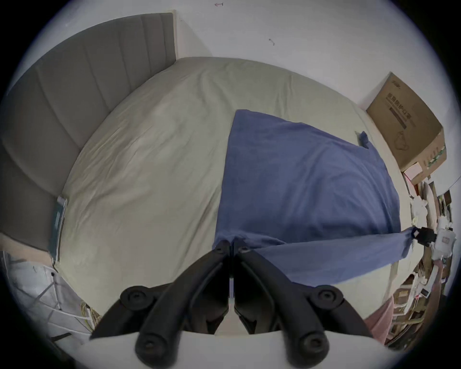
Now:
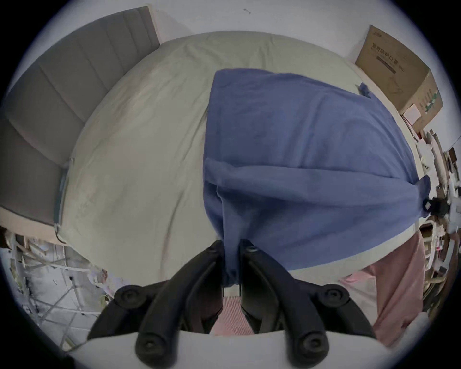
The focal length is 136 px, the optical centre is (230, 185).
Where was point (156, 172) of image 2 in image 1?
[154, 273]
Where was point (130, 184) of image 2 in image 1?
[130, 274]
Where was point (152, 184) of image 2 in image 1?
[151, 282]
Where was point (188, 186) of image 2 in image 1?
hidden
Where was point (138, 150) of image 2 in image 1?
[134, 240]
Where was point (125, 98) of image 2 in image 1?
[120, 144]
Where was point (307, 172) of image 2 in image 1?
hidden
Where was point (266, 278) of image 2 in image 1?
on the gripper
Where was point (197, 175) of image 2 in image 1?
hidden
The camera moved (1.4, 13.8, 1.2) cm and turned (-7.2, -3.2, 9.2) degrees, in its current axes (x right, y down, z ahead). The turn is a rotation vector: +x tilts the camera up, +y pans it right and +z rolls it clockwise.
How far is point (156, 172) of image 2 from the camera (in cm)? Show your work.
In image 1: (154, 273)
Lens distortion: too large to triangulate
Depth by eye ≈ 15.8 cm
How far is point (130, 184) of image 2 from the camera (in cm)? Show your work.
In image 1: (130, 274)
Lens distortion: too large to triangulate
Depth by eye ≈ 15.4 cm
